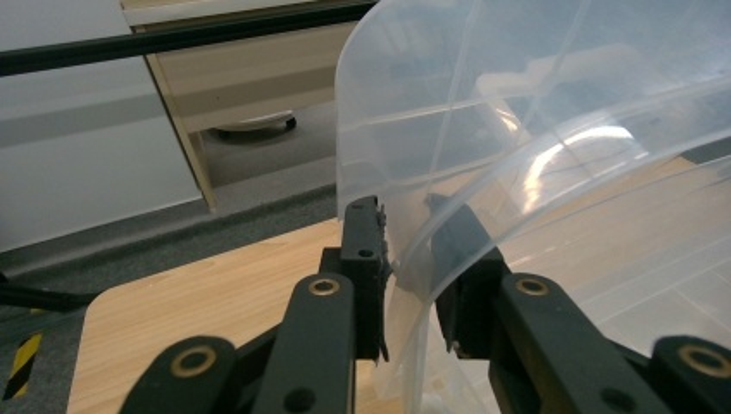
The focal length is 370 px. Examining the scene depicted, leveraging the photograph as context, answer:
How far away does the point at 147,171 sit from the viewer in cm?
126.0

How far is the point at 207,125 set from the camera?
4.192ft

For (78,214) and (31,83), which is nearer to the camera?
(31,83)

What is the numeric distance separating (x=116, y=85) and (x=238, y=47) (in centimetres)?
37.3

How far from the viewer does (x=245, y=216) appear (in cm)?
140.9

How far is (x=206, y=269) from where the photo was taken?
42.2cm

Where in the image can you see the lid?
(483, 156)

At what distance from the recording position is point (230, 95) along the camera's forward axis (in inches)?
49.36

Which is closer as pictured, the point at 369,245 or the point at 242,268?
the point at 369,245

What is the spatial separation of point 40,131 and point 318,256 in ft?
3.686

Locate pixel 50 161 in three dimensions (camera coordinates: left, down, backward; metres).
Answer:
(0.953, -0.134, -1.124)

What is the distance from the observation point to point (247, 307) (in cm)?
38.1

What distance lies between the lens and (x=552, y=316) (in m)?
0.064

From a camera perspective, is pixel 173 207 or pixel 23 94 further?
pixel 173 207

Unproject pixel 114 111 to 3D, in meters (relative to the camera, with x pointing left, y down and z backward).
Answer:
(0.753, -0.284, -1.115)

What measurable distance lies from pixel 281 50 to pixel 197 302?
1.057 metres

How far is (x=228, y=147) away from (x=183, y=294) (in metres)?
1.519

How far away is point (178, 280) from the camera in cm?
41.1
